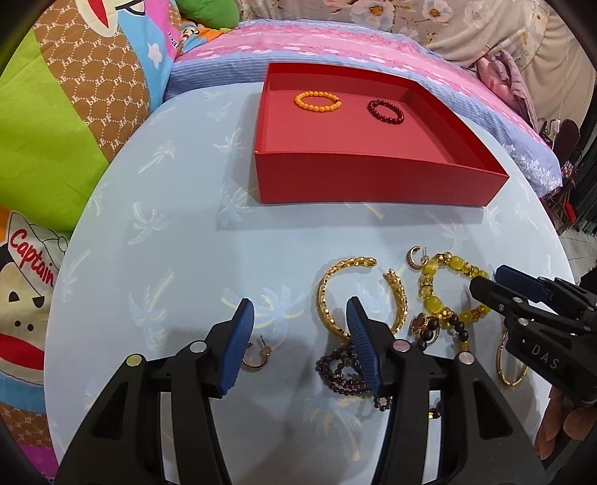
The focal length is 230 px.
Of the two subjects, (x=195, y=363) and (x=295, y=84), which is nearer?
(x=195, y=363)

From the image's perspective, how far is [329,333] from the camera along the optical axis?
0.426ft

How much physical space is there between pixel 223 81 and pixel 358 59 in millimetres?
280

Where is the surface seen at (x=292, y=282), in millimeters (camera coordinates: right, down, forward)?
(-4, 26, 146)

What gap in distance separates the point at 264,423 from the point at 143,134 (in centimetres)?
34.5

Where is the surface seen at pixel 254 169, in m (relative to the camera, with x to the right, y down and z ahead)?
(-0.040, -0.066, 0.198)

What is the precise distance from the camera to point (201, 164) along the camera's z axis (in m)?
0.200

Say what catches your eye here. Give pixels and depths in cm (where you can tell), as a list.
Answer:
- gold hoop earring (256,360)
- orange bead bracelet (317,101)
- yellow bead bracelet (444,284)
- dark red bead bracelet (386,111)
- round table (168,243): 15.4 cm
- red box (373,179): 15.7 cm

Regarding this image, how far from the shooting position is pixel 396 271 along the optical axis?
6.01 inches

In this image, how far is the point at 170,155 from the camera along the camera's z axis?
208 millimetres

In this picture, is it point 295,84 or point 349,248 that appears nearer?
point 349,248

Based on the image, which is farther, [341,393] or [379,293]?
[379,293]

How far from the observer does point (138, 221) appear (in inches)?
6.41

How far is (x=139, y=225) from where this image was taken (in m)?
0.160

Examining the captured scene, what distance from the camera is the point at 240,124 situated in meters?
0.239

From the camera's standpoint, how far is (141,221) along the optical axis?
16.3 cm

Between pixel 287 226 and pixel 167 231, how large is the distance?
0.095 meters

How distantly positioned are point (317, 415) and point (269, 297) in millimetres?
79
